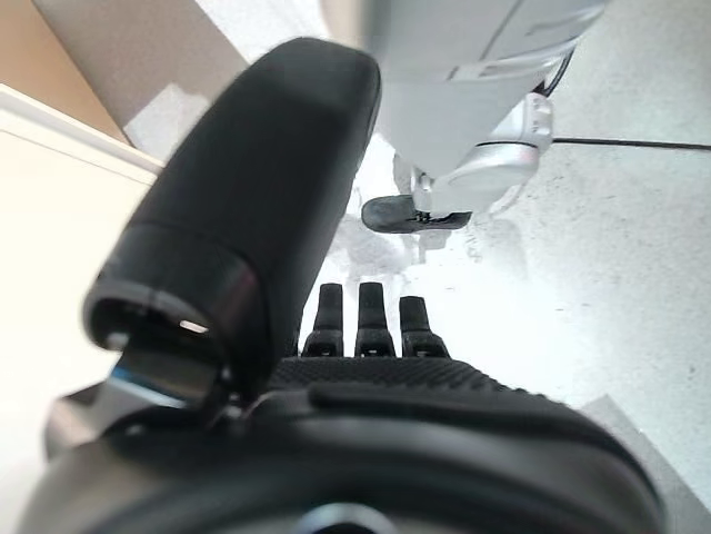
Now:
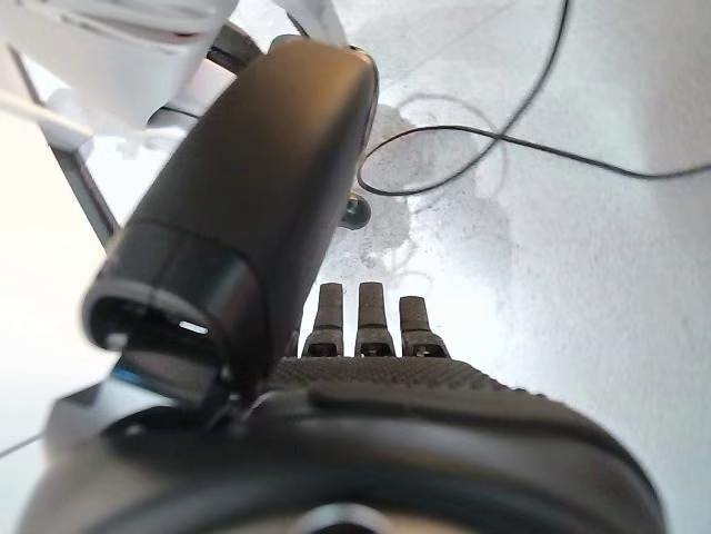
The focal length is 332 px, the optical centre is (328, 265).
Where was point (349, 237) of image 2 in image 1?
[454, 240]
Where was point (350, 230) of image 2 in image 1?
[454, 233]
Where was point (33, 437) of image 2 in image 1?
hidden
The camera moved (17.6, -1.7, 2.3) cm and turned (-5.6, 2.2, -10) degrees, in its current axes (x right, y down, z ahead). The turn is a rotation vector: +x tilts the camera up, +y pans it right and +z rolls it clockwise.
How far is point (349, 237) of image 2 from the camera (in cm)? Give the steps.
In image 1: (454, 240)
Lens distortion: small
Without the rotation = (454, 240) rotated by (5.6, -2.2, 10) degrees = (446, 229)
Parallax in x = 446 - 349 = 97 px
Pixels from centre = 446 - 328 = 118 px
Depth = (focal length · move right - pixels from centre · move ahead) / parallax = (332 · 17.6 - 118 · 2.3) / 97 = (5843.2 - 271.4) / 97 = 5571.8 / 97 = 57.4 cm
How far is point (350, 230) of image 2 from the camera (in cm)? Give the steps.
In image 1: (454, 233)
Lens distortion: small
Without the rotation = (454, 233) rotated by (5.6, -2.2, 10) degrees = (447, 222)
Parallax in x = 447 - 350 = 97 px
Pixels from centre = 447 - 328 = 119 px
Depth = (focal length · move right - pixels from centre · move ahead) / parallax = (332 · 17.6 - 119 · 2.3) / 97 = (5843.2 - 273.7) / 97 = 5569.5 / 97 = 57.4 cm
